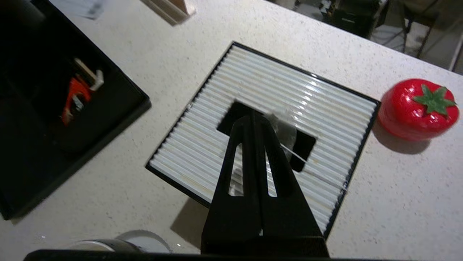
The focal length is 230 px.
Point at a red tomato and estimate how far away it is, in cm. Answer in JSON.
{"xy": [418, 110], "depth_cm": 28.0}
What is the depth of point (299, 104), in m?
0.191
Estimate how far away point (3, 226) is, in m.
0.318
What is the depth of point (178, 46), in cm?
42.8
